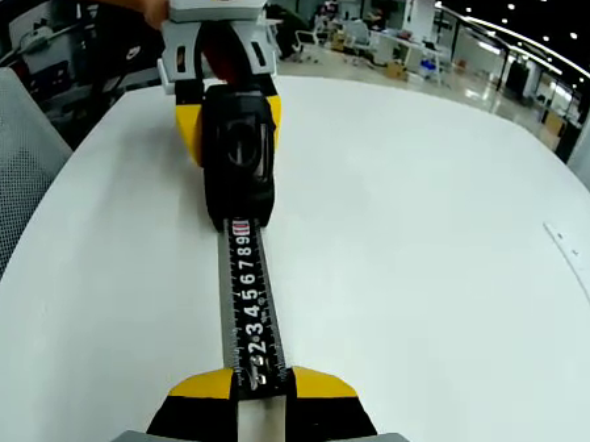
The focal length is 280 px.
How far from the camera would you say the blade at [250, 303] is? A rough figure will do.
about 136 mm

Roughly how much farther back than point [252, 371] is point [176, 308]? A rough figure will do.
about 30 mm

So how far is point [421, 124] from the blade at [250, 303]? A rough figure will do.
about 369 mm

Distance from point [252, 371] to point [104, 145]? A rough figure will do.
about 300 mm

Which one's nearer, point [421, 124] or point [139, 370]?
point [139, 370]

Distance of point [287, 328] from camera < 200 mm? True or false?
true

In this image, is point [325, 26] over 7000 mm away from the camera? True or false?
false

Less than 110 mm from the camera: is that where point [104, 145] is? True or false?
false

